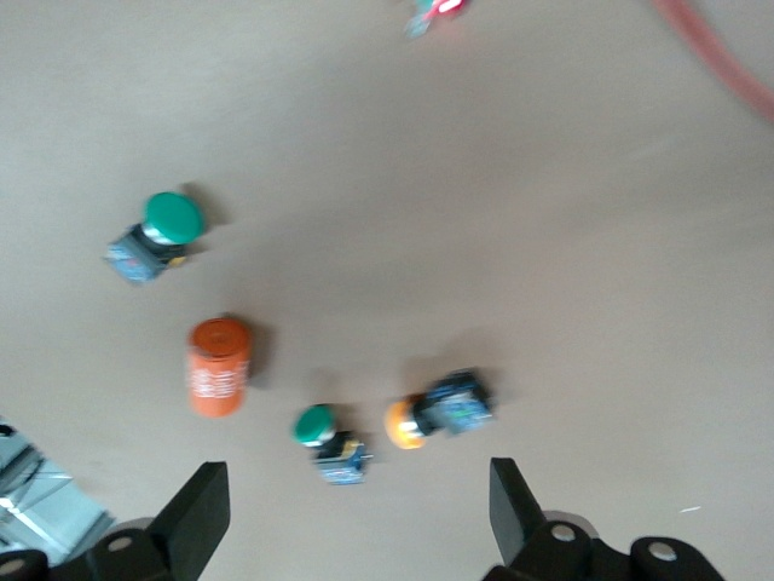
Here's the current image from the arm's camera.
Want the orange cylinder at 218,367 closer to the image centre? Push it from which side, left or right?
left
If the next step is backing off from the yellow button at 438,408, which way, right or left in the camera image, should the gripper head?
left
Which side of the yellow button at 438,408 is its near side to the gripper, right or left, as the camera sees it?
left
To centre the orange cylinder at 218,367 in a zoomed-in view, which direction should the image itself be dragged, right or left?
right
